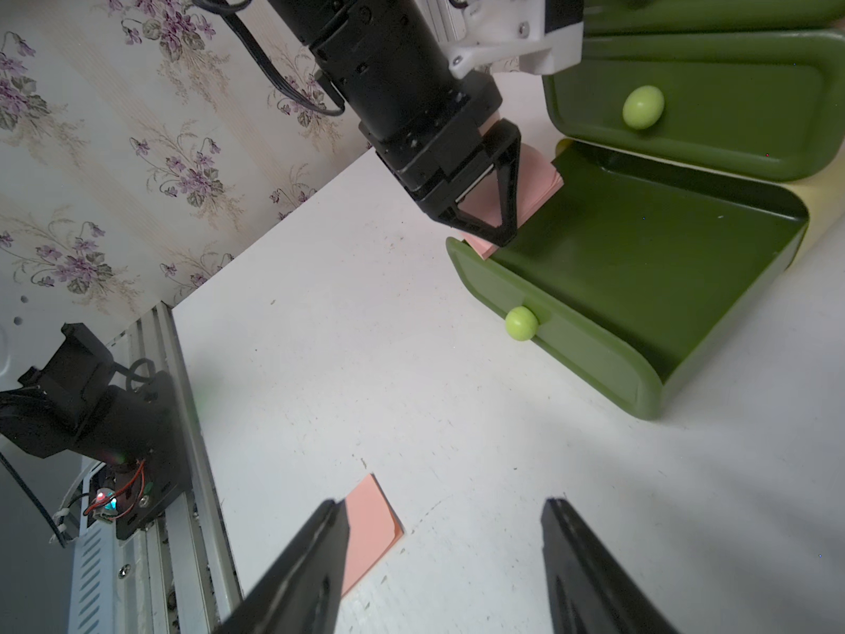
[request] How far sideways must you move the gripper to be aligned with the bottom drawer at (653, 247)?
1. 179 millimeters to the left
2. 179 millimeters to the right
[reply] 2
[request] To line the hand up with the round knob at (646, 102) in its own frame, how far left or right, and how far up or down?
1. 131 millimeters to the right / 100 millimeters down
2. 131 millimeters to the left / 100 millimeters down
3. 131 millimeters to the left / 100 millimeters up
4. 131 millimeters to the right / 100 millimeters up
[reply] 4
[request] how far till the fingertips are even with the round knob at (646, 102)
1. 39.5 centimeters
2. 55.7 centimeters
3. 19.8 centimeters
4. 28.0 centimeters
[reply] 3
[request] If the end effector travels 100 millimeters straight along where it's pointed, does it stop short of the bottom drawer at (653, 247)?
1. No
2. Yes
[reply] 2
